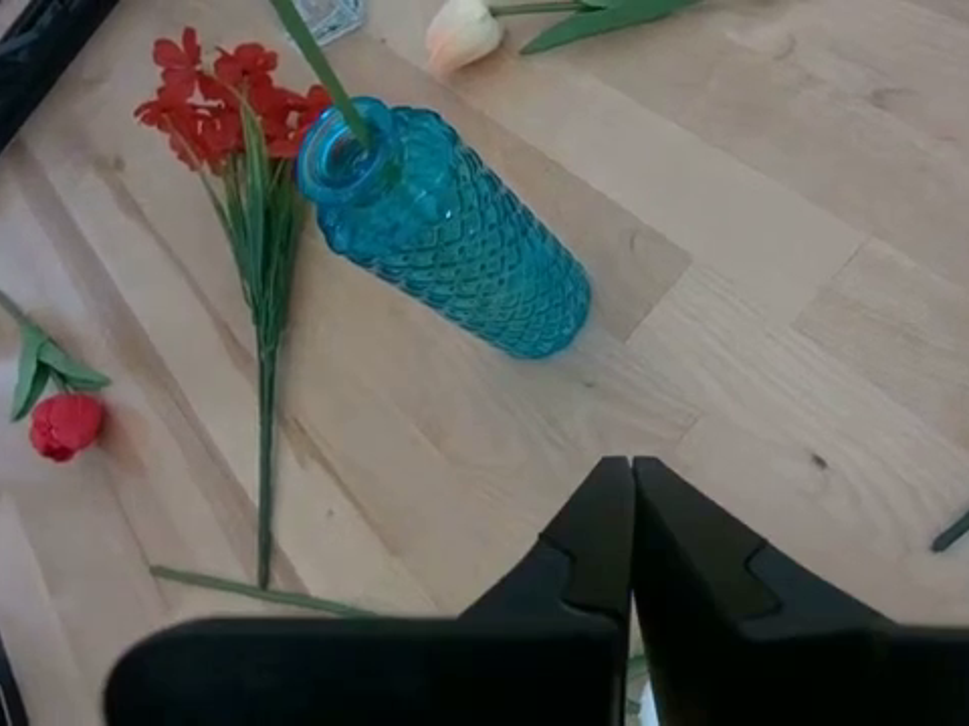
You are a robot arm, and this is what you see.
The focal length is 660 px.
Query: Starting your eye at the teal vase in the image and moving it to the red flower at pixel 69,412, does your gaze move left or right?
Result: left
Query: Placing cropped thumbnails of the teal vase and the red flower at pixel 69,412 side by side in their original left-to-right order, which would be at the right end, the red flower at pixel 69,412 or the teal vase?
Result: the teal vase
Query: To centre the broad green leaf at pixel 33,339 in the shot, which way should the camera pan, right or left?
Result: left
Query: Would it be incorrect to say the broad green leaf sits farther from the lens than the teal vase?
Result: no
